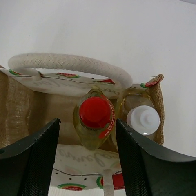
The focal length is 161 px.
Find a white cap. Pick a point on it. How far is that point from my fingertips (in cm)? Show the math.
Where the fingertips would meet: pixel (86, 121), depth: about 14.9 cm
White cap: pixel (143, 119), depth: about 15.7 cm
Forward = object depth - fingertip depth = 15.7 - 14.9 = 0.8 cm
Right of the fingertips: about 5.5 cm
Down from the fingertips: about 0.0 cm
Distance = sqrt(forward^2 + right^2 + down^2) = sqrt(0.8^2 + 5.5^2 + 0.0^2) = 5.6 cm
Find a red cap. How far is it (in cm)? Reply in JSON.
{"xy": [94, 112], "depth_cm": 13.9}
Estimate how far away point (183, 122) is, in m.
0.341
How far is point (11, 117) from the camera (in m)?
0.235
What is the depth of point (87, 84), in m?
0.228
